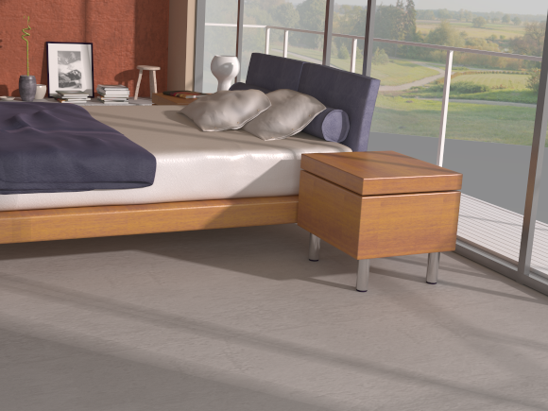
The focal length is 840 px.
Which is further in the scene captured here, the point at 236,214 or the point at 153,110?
the point at 153,110

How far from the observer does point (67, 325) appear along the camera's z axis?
11.2ft

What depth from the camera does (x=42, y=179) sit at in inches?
153

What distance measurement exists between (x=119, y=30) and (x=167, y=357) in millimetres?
5991

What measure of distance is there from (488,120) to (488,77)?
4.03 ft

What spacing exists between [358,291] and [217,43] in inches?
883

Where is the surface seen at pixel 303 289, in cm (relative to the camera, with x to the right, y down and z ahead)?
(14, 40, 399)

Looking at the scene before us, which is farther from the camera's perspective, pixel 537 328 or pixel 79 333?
pixel 537 328

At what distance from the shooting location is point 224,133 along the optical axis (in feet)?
15.8

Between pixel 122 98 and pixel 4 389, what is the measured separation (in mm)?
5606

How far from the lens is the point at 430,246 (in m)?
4.05

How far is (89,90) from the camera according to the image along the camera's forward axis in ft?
27.8

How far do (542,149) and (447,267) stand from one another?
81cm

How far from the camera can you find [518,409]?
2907mm

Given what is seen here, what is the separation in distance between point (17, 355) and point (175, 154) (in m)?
1.41

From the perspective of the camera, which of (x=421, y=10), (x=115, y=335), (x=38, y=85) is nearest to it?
(x=115, y=335)

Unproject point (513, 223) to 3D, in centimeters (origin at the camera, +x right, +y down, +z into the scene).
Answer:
(147, 11, 515)

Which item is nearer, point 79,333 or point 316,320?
point 79,333

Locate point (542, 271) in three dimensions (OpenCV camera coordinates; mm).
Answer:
(1351, 331, 4214)

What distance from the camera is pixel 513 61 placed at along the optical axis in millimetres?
23625

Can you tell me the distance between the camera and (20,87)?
7913 mm

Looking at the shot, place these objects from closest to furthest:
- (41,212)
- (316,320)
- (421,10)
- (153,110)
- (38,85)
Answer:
(316,320)
(41,212)
(153,110)
(38,85)
(421,10)

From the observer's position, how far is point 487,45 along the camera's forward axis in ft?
77.8
